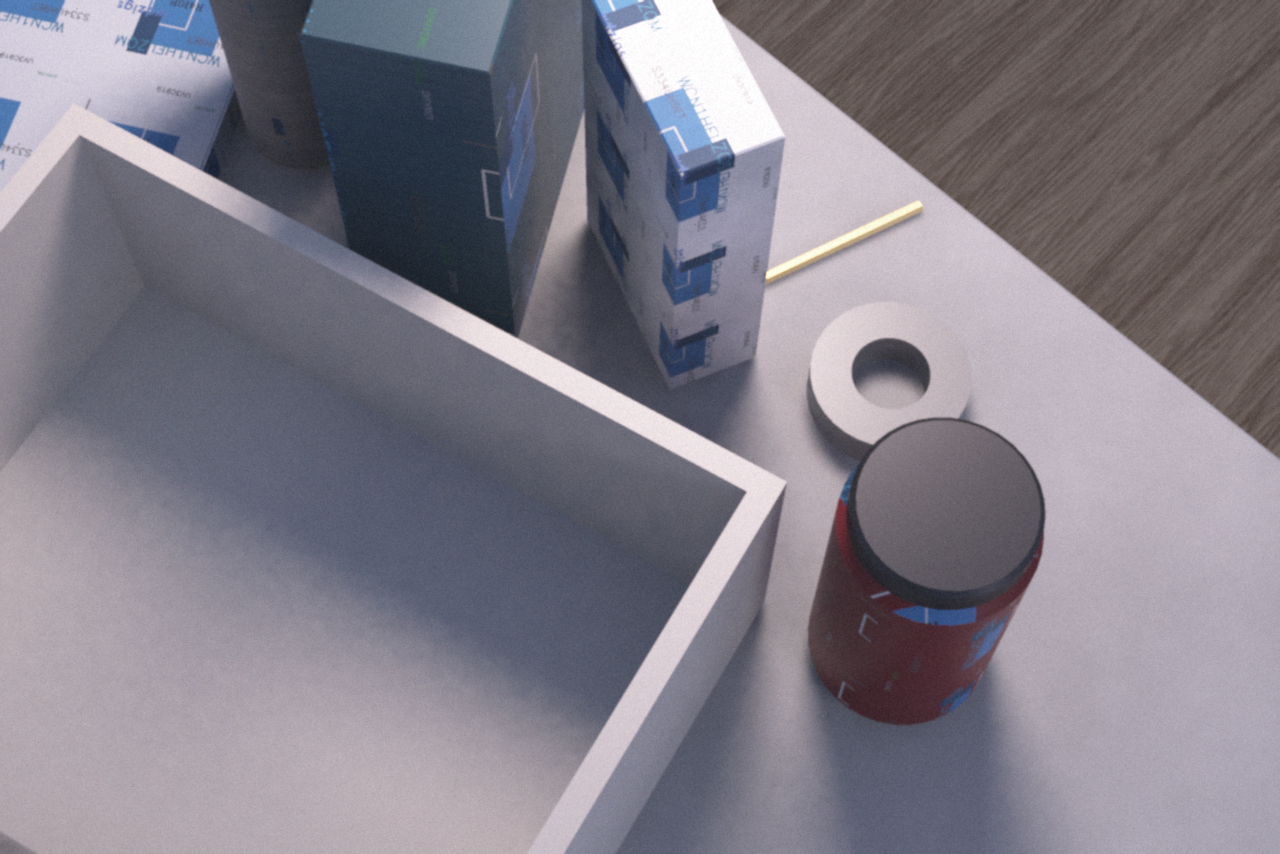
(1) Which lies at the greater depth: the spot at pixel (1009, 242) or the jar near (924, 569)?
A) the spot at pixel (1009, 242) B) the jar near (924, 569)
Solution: A
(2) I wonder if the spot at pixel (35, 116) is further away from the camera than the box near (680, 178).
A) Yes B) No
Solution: A
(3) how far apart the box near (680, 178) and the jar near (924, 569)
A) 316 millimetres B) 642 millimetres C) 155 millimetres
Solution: C
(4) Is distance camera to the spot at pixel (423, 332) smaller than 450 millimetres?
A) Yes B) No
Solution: B
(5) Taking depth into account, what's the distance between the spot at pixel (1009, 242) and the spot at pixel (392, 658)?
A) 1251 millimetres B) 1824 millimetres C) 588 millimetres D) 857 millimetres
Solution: A
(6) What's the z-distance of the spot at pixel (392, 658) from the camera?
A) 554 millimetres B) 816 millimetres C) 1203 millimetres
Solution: B
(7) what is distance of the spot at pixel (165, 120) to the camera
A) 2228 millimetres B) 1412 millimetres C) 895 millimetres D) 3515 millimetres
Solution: C
